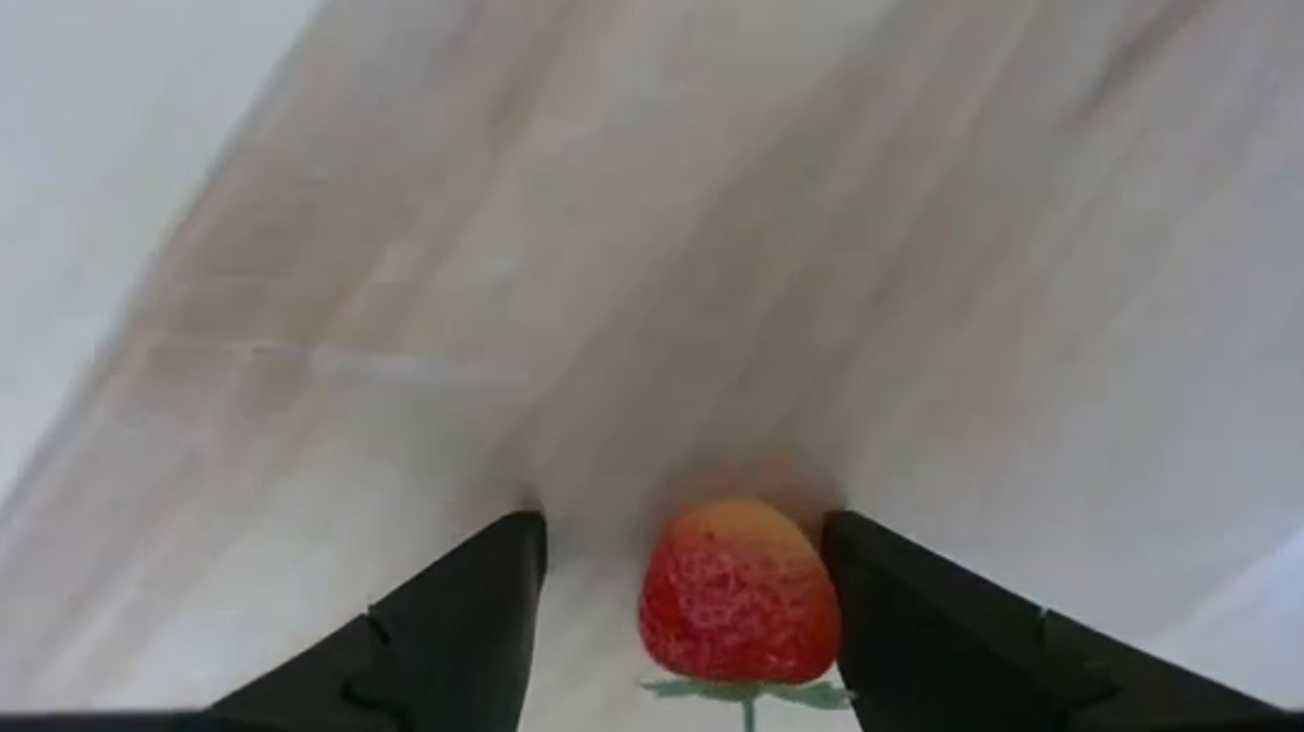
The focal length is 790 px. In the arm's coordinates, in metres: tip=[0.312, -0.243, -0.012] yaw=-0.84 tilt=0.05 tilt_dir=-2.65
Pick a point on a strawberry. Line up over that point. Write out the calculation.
Strawberry: at (740, 594)
Going straight down, the gripper lands at: (680, 553)
Error right in the image: about 0.007 m
Error up in the image: about 0.005 m, ignoring height (the point only appears below the landing spot because of the viewpoint)
Image right, in the arm's axes = (cos(yaw), sin(yaw)) = (cos(-0.84), sin(-0.84)) = (0.667, -0.745)
Image up, in the arm's axes = (-sin(yaw), cos(yaw)) = (0.745, 0.667)
Move = error right * image right + error up * image up = 0.007 * (0.667, -0.745) + 0.005 * (0.745, 0.667) = (0.008, -0.002) m
Goal = tip + move = (0.312, -0.243) + (0.008, -0.002) = (0.320, -0.245) m
Distance to move = sqrt(0.008^2 + (-0.002)^2) = 0.008 m
Lined up before moving (within 0.02 m)? 0.008 < 0.02, so yes
